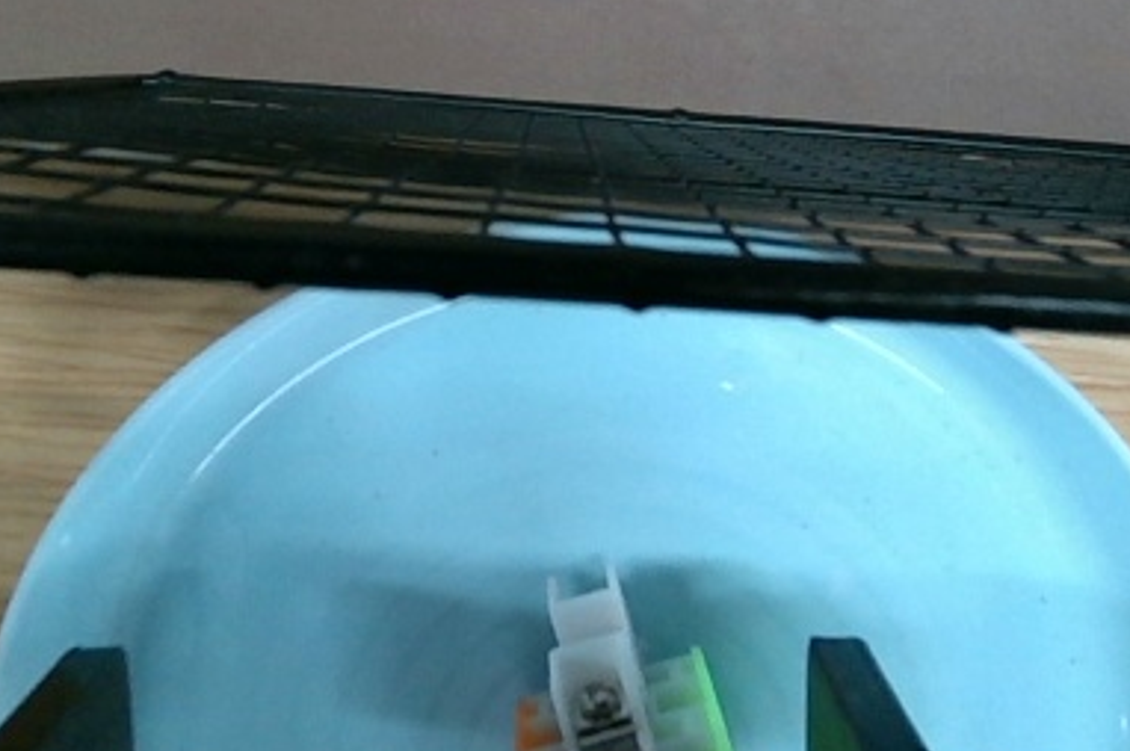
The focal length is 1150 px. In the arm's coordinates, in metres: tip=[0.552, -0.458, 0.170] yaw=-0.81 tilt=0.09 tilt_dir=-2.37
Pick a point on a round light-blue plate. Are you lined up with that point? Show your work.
Round light-blue plate: at (317, 539)
Spot straight below the gripper: (482, 610)
Offset right in the picture: about -0.024 m
Offset up in the picture: about 0.014 m
Picture right, in the arm's axes = (cos(yaw), sin(yaw)) = (cos(-0.81), sin(-0.81)) = (0.689, -0.724)
Picture up, in the arm's axes = (-sin(yaw), cos(yaw)) = (0.724, 0.689)
Move = offset right * picture right + offset up * picture up = -0.024 * (0.689, -0.724) + 0.014 * (0.724, 0.689) = (-0.006, 0.027) m
Goal = tip + move = (0.552, -0.458) + (-0.006, 0.027) = (0.546, -0.431) m
Distance to move = sqrt((-0.006)^2 + 0.027^2) = 0.028 m
Lined up (within 0.02 m)? 0.028 >= 0.02, so no
